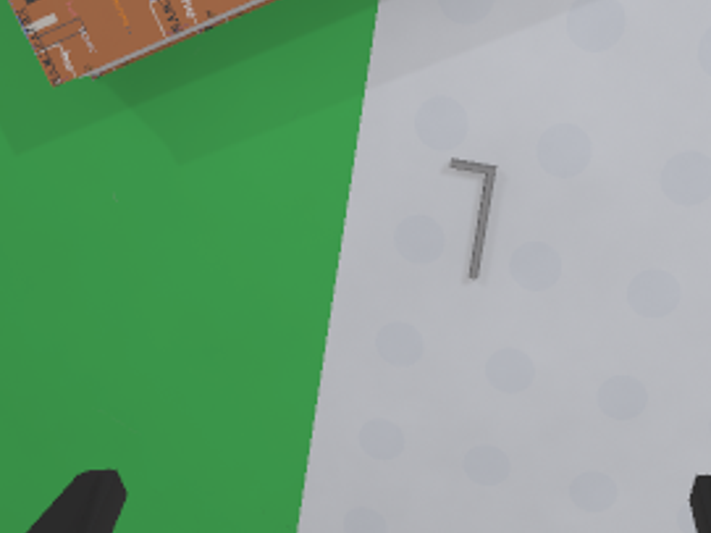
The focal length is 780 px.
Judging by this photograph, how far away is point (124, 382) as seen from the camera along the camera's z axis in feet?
1.257

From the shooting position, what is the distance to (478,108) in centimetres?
29.8

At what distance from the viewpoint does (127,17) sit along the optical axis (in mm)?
294

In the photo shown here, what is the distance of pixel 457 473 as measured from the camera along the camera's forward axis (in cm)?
35.5

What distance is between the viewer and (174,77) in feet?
1.070

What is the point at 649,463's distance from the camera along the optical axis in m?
0.329

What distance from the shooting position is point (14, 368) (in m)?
0.396

